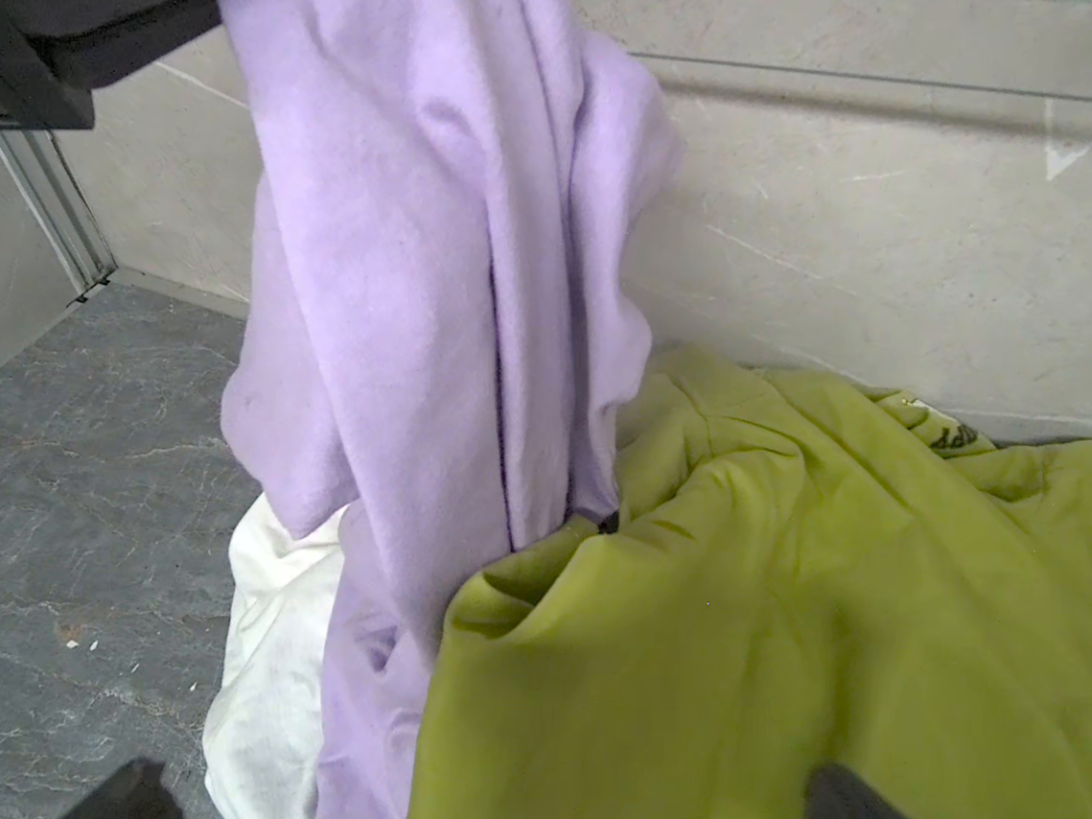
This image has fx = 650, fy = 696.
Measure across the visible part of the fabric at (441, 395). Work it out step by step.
True span ≈ 11.2 cm
Edge pixels: (224, 397), (633, 394)
Span in the image = √((633 − 224)² + (397 − 394)²) = 409 px
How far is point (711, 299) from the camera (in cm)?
40.5
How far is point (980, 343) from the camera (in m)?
0.348
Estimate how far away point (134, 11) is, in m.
0.118
